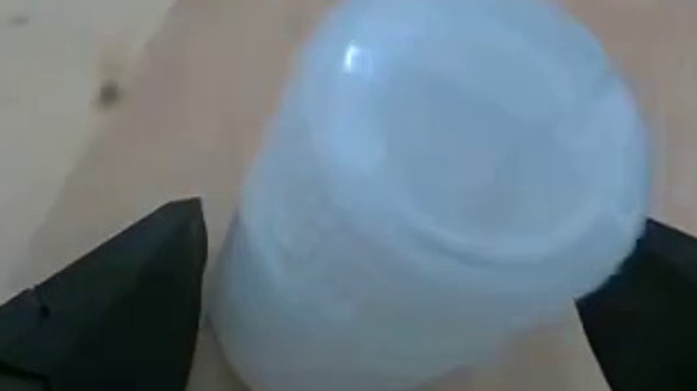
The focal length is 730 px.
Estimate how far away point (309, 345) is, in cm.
8.4
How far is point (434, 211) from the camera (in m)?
0.07
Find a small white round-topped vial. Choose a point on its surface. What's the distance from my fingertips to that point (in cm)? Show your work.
Where the fingertips would meet: at (387, 221), depth ≈ 11.0 cm
Small white round-topped vial: at (441, 217), depth ≈ 6.5 cm
Forward = object depth − fingertip depth = 6.5 − 11.0 = -4.5 cm
Right of the fingertips ≈ 0.1 cm
Down from the fingertips ≈ -0.8 cm
Straight-line distance = √(forward² + right² + down²) = √((-4.5)² + 0.1² + (-0.8)²) = 4.6 cm
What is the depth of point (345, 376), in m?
0.09
